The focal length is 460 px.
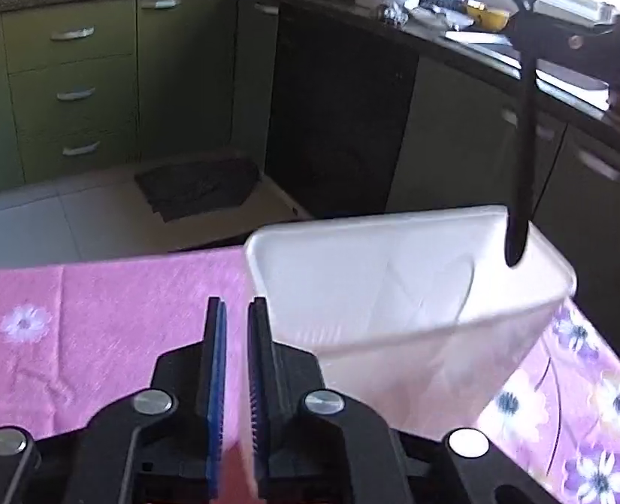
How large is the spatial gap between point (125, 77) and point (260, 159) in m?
0.611

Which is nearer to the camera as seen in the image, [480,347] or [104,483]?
[104,483]

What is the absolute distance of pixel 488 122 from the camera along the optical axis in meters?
0.913

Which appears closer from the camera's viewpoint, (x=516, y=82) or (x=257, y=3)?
(x=516, y=82)

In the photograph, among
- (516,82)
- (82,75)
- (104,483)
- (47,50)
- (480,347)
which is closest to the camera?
(104,483)

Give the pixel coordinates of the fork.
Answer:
[522,68]

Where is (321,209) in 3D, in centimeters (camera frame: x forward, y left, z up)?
(156.0, -3.9, 14.2)

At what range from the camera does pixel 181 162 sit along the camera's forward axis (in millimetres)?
1890

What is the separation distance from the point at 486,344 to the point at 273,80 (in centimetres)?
150.6

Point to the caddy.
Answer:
[398,308]

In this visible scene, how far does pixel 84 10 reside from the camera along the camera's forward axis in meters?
1.242

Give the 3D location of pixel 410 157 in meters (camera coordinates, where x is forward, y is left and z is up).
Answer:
(1.145, -0.261, 0.234)

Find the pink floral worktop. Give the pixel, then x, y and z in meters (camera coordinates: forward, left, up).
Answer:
[60, 368], at (0.288, 0.173, -0.088)

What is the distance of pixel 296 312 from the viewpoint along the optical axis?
0.199m

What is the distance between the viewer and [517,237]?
0.190 m

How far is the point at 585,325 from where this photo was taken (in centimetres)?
39.9

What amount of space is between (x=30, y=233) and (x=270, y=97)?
999mm

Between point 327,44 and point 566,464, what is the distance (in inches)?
48.68

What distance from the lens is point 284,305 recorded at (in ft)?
0.645

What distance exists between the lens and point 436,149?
3.490 feet
